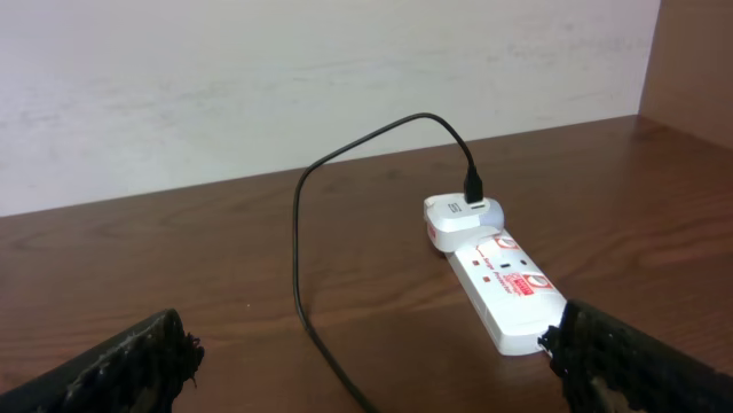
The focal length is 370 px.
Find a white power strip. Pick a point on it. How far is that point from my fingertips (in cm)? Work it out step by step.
Where the fingertips would meet: at (362, 341), depth: about 9.5 cm
White power strip: at (518, 299), depth: about 28.9 cm
Ahead = object depth - fingertip depth = 28.9 - 9.5 = 19.4 cm
Right of the fingertips: about 12.1 cm
Down from the fingertips: about 3.9 cm
Total distance = sqrt(ahead^2 + right^2 + down^2) = sqrt(19.4^2 + 12.1^2 + 3.9^2) = 23.2 cm
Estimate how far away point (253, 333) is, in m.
0.325
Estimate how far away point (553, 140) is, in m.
0.596
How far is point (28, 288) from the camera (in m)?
0.425
